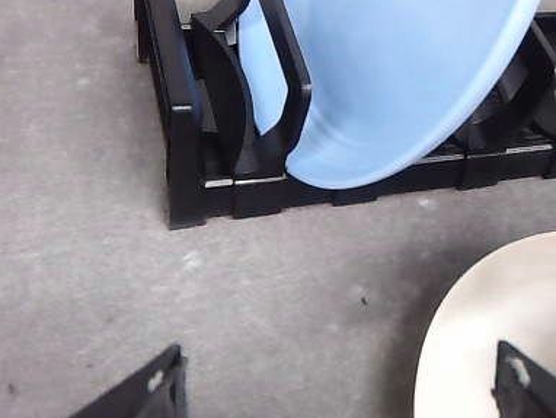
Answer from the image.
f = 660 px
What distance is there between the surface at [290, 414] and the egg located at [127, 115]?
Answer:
Not in this picture
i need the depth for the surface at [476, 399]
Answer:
Around 0.276 m
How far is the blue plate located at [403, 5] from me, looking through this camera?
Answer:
Around 0.280 m
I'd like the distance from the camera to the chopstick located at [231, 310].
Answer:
Not visible
